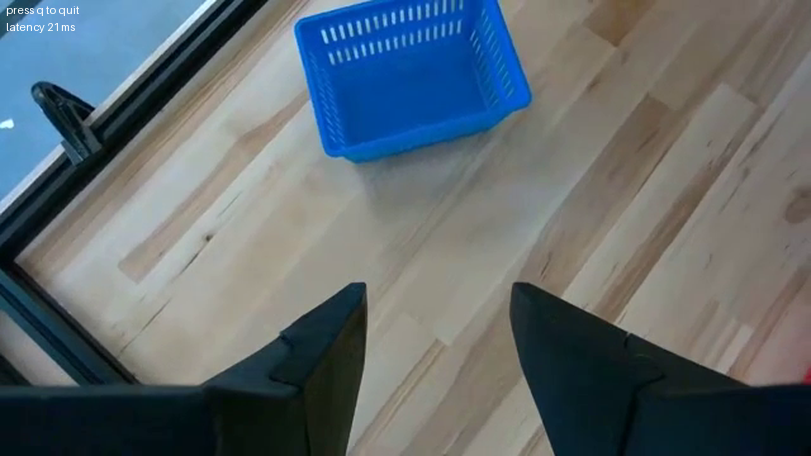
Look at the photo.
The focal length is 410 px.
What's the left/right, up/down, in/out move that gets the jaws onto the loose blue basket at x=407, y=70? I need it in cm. 1.2 left; 6.6 up; 28.6 forward
